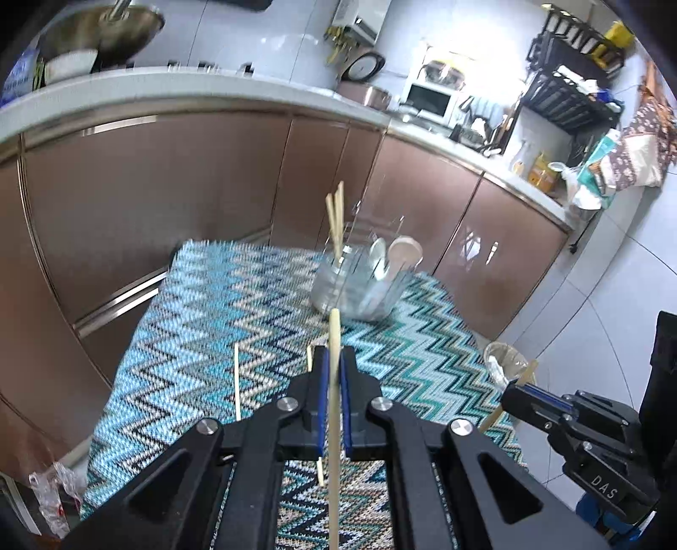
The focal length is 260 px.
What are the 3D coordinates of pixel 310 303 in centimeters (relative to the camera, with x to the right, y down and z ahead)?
(-4.1, 3.2, 43.6)

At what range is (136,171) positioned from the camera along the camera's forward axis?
288mm

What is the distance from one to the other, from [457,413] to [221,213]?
0.590m

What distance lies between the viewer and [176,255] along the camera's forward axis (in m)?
0.442

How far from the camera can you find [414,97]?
122.9 cm

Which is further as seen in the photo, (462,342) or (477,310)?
(477,310)

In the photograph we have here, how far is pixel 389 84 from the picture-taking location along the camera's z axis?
1270 mm

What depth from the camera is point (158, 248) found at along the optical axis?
0.411m

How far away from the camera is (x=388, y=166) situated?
103.1cm

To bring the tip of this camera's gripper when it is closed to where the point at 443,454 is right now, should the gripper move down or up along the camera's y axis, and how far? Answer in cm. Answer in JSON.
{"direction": "down", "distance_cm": 1.7}

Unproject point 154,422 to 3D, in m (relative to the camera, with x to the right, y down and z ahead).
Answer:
(-0.208, 0.158, 0.214)

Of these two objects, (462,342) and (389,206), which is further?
(389,206)

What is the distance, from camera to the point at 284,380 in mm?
315

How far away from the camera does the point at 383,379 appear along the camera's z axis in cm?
35.4

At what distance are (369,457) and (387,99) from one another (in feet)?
5.311

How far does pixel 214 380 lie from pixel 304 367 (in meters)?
0.122

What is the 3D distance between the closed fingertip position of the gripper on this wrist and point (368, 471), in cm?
21.5

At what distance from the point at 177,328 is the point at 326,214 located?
0.745 metres

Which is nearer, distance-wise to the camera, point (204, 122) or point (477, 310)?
point (204, 122)

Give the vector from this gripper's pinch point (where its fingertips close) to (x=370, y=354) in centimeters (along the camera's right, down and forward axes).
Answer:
(5.4, 7.2, 25.4)

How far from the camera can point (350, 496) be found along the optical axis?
0.213 meters

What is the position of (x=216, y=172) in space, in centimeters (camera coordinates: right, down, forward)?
(-23.3, -22.1, 44.1)

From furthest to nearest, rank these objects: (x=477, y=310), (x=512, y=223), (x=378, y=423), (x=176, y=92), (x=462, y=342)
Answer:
(x=477, y=310)
(x=512, y=223)
(x=462, y=342)
(x=176, y=92)
(x=378, y=423)

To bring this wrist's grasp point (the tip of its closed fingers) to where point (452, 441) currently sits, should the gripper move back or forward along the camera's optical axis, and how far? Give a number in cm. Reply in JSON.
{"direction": "back", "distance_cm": 7.1}

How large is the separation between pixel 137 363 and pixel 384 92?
1589mm

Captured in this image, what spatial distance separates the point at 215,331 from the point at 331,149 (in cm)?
65.0

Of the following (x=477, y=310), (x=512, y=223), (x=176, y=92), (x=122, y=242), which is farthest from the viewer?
(x=477, y=310)
